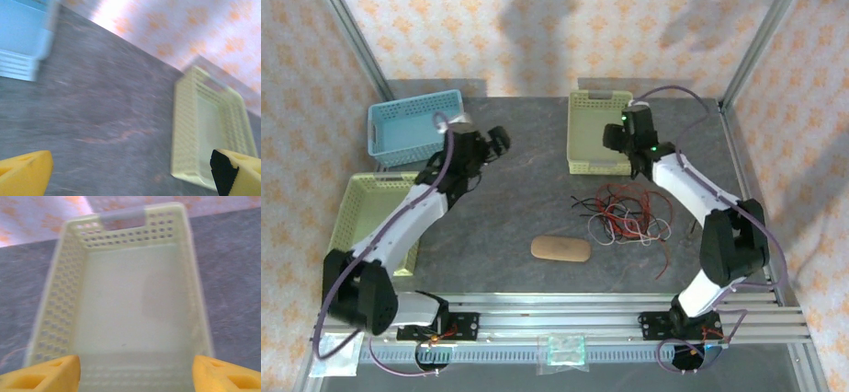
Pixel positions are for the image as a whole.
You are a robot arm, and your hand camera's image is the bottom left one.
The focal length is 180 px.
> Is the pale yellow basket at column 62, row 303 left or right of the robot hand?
Left, as far as I can tell.
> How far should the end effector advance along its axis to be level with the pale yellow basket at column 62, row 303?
About 0.174 m.
